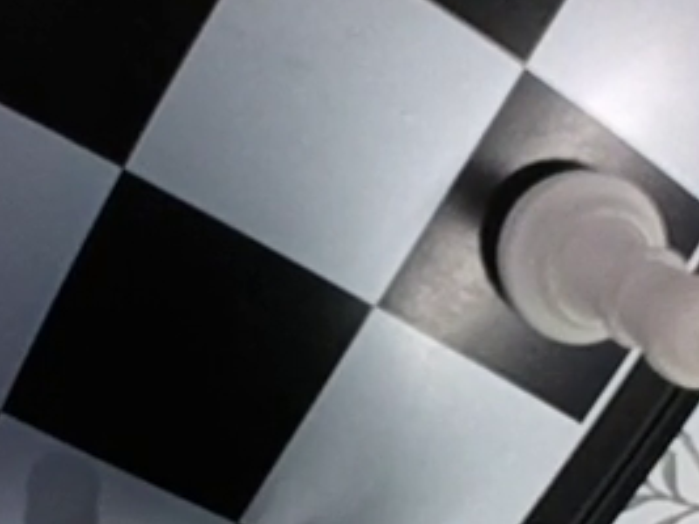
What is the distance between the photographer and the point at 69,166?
0.297 feet

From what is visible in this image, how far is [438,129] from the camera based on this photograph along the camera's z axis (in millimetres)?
96

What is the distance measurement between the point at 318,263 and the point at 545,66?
0.033 meters

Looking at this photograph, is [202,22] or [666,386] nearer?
[202,22]

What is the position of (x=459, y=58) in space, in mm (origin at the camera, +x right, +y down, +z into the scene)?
(12, -22, 95)

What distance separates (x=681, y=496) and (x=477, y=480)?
4.8 centimetres

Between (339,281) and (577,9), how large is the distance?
0.133 feet

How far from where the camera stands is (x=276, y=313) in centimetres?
9.8

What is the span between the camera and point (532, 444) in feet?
0.354

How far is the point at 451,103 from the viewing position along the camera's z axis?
0.315 feet

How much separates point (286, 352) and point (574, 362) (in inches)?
1.38

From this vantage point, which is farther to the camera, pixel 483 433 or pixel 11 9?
pixel 483 433

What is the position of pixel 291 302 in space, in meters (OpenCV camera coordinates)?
(-0.006, 0.004, 0.098)

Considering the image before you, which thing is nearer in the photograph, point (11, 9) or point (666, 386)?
point (11, 9)

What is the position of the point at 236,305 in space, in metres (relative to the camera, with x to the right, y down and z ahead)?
(-0.012, 0.005, 0.097)

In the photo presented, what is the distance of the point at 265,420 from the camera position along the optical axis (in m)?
0.101

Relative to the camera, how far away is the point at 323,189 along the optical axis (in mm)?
96

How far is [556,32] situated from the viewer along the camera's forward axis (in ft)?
0.315

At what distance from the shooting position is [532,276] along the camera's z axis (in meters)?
0.096

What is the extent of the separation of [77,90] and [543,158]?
0.051m

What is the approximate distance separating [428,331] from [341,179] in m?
0.020
